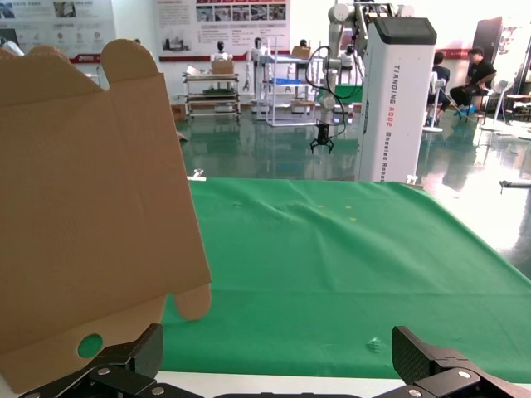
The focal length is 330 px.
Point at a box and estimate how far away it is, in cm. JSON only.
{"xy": [221, 66], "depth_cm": 304.5}
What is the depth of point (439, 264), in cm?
47.9
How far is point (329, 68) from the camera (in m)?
1.487
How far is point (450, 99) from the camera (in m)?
3.756
